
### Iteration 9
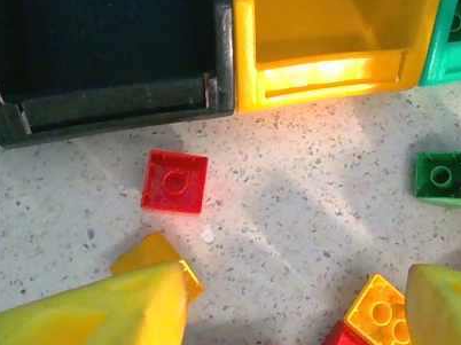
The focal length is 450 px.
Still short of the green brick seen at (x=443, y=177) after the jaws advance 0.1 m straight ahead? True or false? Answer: true
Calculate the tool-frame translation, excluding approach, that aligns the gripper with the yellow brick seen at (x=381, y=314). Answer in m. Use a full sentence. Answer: The horizontal and vertical correction to target the yellow brick seen at (x=381, y=314) is 0.049 m right and 0.137 m down.

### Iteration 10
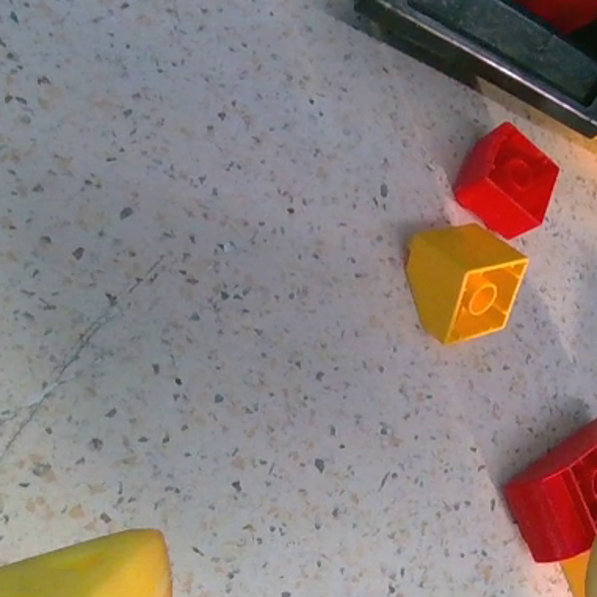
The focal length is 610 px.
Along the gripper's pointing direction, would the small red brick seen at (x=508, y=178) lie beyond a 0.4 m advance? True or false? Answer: false
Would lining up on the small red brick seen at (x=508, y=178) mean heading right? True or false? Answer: true
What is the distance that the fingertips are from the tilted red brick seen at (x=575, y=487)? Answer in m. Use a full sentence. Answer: The distance from the fingertips to the tilted red brick seen at (x=575, y=487) is 0.147 m.
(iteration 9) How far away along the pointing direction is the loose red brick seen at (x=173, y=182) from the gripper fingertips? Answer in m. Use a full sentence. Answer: The forward distance from the fingertips along the approach axis to the loose red brick seen at (x=173, y=182) is 0.133 m.

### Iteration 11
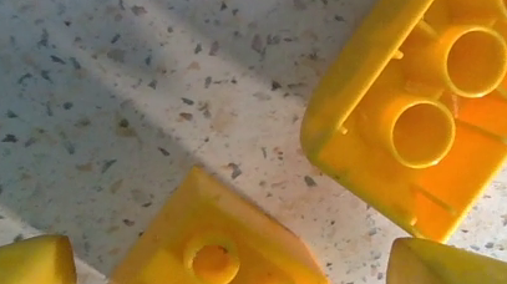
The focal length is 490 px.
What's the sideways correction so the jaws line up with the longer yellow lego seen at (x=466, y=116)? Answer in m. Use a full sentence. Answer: Taken left-right from the claw, the longer yellow lego seen at (x=466, y=116) is located 0.045 m right.
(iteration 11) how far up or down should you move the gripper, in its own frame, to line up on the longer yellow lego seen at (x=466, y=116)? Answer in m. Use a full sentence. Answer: On the wrist cam picture, the longer yellow lego seen at (x=466, y=116) is away from where the fingers aim, vertically, by 0.026 m up.
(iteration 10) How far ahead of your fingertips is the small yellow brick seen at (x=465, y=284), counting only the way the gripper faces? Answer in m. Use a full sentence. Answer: Ignoring sideways offset, the small yellow brick seen at (x=465, y=284) is ahead of the fingertips along the gripper's pointing direction by 0.129 m.
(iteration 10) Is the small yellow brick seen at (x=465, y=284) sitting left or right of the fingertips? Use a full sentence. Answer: Relative to the end effector, the small yellow brick seen at (x=465, y=284) falls on the right.
